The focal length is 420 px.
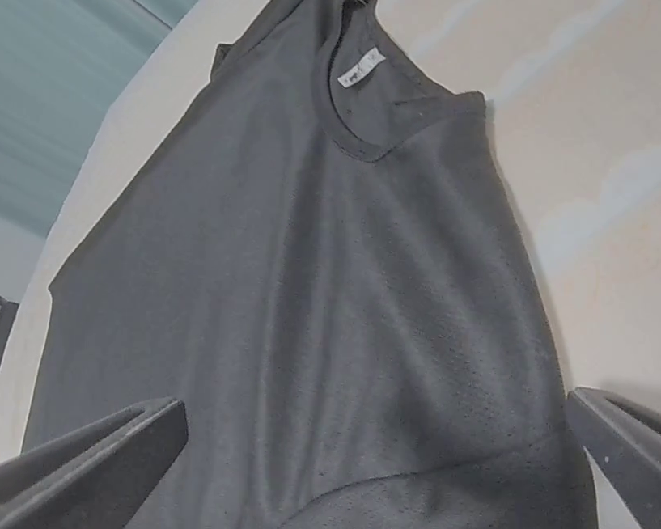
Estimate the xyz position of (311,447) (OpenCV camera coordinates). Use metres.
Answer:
(-0.008, 0.071, 0.160)

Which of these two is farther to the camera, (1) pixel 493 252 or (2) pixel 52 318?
(2) pixel 52 318

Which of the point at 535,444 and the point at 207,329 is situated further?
the point at 207,329

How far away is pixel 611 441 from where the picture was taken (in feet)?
0.24

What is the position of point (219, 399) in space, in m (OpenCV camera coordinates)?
(-0.057, 0.070, 0.213)

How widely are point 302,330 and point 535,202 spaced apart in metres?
0.11

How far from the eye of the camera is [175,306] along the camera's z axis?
0.29 m

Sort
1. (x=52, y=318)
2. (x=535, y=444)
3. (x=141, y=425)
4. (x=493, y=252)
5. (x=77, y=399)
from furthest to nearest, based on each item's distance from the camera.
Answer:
(x=52, y=318) > (x=77, y=399) > (x=493, y=252) > (x=535, y=444) > (x=141, y=425)

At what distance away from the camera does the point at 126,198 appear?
0.50m

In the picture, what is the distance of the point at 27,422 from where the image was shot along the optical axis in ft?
1.53

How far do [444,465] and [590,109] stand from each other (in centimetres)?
13.1

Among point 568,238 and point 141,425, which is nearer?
point 141,425

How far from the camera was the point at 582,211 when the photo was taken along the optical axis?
0.12 metres

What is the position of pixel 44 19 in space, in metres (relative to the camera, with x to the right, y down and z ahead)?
(-1.217, -0.954, 1.359)

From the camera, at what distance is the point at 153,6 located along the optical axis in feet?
4.57

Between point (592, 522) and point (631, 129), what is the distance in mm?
120

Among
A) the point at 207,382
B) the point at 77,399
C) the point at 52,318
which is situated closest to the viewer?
the point at 207,382

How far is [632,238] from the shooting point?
0.348ft

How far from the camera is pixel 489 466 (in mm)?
112

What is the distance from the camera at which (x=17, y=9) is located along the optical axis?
1302mm

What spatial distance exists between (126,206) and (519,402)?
0.49 m

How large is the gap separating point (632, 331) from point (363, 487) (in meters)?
0.10

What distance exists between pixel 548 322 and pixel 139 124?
81.8 centimetres
